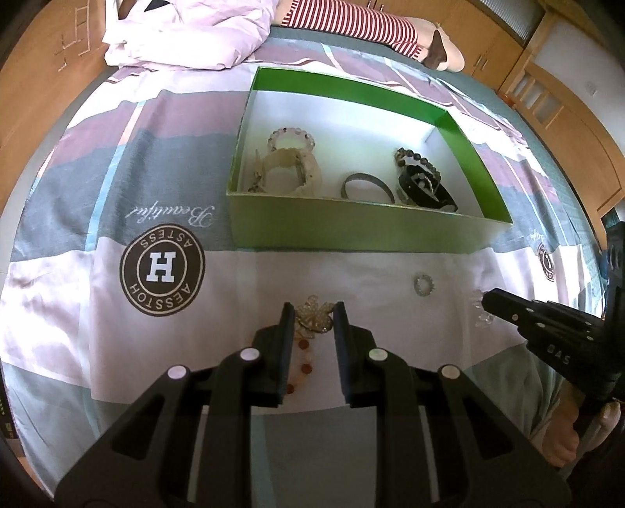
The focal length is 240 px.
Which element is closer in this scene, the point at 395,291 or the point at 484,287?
the point at 395,291

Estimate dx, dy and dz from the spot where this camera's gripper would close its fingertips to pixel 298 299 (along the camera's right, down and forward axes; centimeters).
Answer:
(-1.1, 0.6, 5.8)

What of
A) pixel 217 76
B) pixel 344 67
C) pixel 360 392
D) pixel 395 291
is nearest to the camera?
pixel 360 392

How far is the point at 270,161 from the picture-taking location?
0.769 feet

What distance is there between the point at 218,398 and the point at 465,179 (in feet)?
1.101

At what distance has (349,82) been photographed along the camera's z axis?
0.247 meters

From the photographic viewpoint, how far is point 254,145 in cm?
25.2

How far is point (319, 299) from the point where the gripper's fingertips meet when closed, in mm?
62

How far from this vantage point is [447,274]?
231mm

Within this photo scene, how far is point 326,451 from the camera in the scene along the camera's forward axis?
0.135 m

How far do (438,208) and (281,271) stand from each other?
186 mm

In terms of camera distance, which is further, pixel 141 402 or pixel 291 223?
pixel 291 223

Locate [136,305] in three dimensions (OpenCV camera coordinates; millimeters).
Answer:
(-144, 46, 153)

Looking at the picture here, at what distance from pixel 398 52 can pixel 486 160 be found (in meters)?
0.659

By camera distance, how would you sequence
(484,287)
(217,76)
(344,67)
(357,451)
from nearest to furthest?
(357,451), (484,287), (217,76), (344,67)

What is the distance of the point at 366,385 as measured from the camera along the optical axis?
0.225 ft

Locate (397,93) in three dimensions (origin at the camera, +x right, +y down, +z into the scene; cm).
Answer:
(11.4, -20.9, 26.1)

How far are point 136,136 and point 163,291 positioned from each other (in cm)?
20.8

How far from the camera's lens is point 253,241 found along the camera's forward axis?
0.187 m

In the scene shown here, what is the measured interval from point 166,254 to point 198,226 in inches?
1.53

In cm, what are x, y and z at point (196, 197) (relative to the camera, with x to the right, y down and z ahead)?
(-11.2, -5.0, 20.9)

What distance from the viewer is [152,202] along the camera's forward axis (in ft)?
0.646

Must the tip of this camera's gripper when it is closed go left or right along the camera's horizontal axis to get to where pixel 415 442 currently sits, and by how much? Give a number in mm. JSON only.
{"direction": "right", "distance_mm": 25}

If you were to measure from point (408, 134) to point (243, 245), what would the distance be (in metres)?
0.300

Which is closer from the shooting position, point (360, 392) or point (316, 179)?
point (360, 392)

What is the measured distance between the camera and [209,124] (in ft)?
0.854

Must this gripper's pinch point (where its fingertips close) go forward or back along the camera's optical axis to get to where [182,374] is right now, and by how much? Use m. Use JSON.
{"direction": "back", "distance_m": 0.065}
